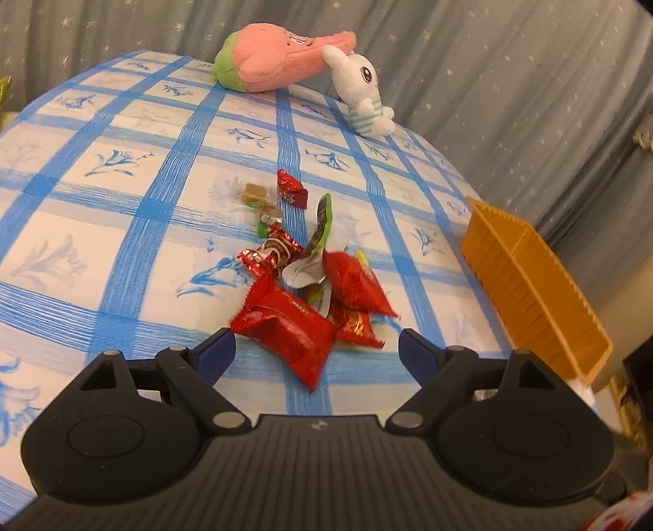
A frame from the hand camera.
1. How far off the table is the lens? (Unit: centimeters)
16.1 cm
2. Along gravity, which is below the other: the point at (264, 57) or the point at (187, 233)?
The point at (187, 233)
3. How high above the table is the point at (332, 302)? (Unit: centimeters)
2.2 cm
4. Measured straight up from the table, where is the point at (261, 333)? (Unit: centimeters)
2.1 cm
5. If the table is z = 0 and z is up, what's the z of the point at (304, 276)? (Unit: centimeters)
2.7 cm
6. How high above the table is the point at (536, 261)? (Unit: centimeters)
3.7 cm
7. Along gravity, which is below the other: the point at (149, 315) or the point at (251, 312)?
The point at (149, 315)
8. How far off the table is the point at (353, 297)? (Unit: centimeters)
3.3 cm
